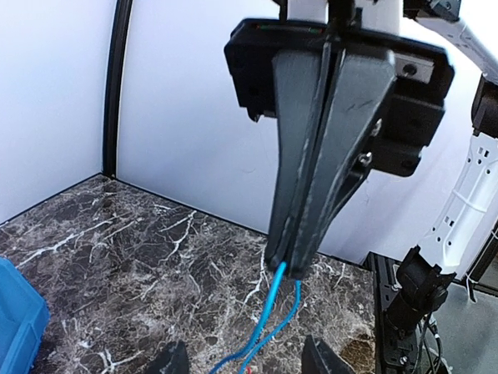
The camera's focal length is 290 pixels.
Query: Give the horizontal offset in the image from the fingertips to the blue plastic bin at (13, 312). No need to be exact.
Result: 29 centimeters left
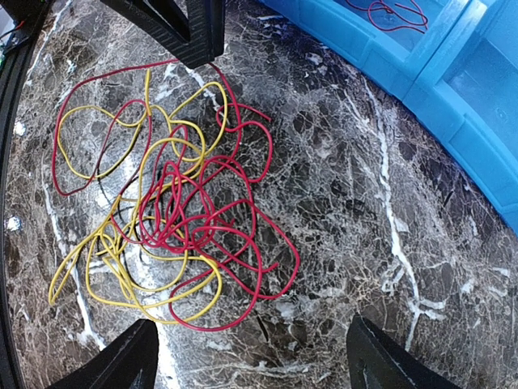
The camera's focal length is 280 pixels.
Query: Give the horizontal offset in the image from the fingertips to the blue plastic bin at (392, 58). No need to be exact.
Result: 9 centimeters right
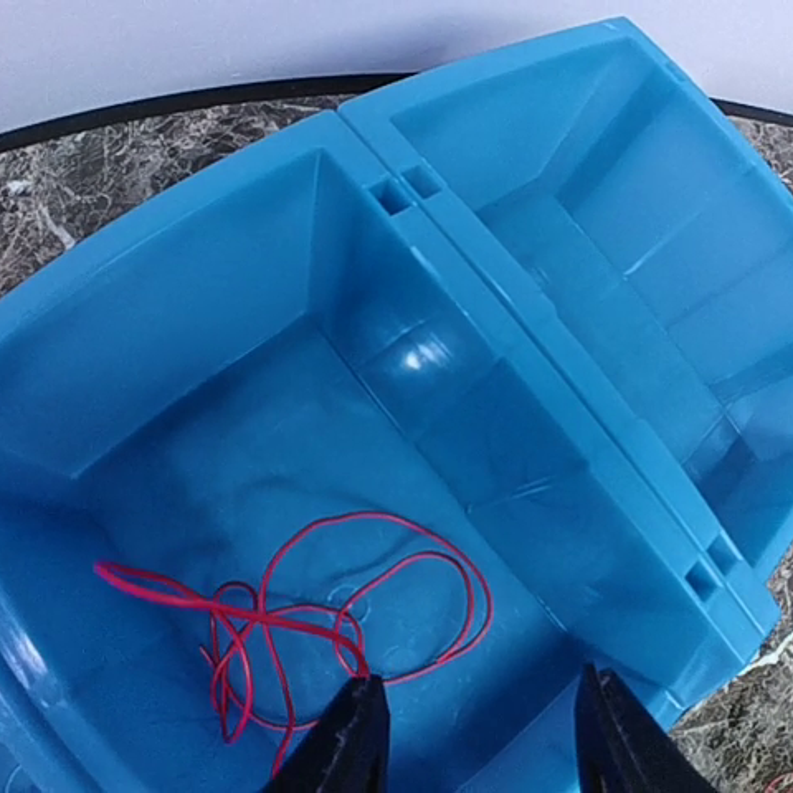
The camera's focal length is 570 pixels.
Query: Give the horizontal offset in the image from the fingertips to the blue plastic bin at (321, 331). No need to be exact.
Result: 7 centimeters left
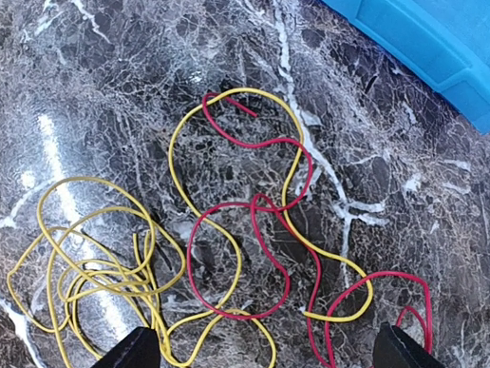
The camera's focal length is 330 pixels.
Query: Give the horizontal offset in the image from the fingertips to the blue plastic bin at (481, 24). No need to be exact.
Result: 18 centimeters right
